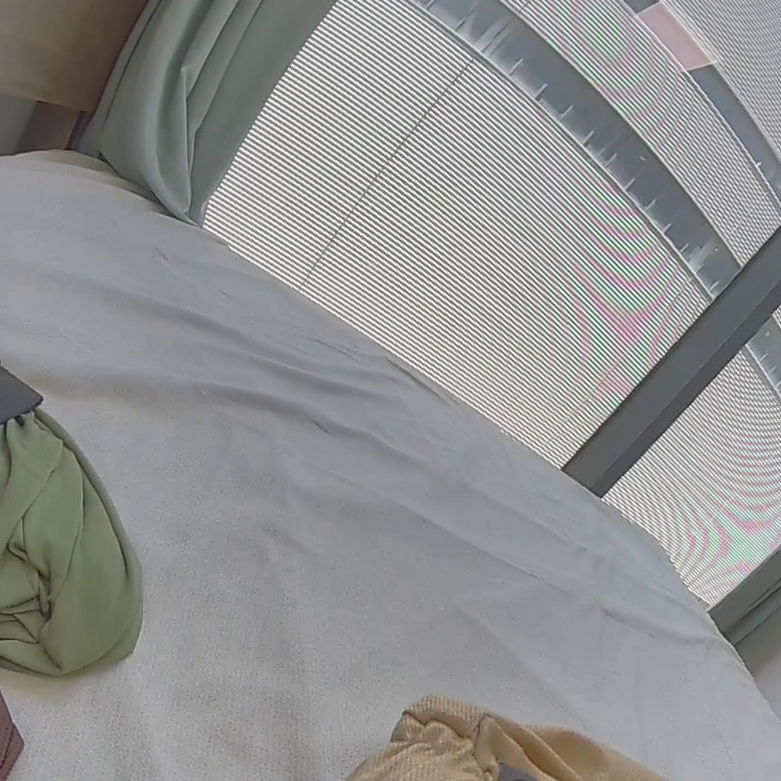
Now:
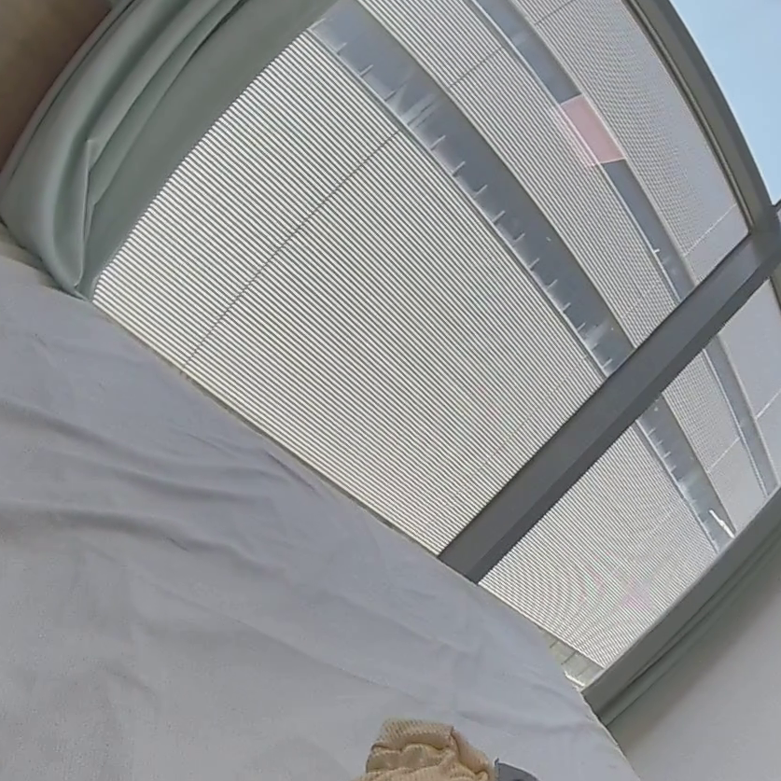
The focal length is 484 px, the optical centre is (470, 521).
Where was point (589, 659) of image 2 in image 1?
[709, 583]
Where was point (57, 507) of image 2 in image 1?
[200, 385]
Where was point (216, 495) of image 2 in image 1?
[348, 395]
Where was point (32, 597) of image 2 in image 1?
[182, 458]
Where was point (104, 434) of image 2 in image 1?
[235, 334]
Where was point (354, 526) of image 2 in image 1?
[477, 438]
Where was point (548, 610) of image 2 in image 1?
[667, 532]
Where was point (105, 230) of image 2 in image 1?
[207, 160]
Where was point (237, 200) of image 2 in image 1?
[336, 122]
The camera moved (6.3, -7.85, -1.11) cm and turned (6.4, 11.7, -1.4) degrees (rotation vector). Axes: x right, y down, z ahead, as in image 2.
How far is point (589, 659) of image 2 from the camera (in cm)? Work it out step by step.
Match in image 1: (709, 583)
Lens distortion: too large to triangulate
Depth by eye ≈ 203.7 cm
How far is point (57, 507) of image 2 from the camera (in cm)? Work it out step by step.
Match in image 1: (200, 385)
Lens distortion: too large to triangulate
Depth by eye ≈ 37.8 cm
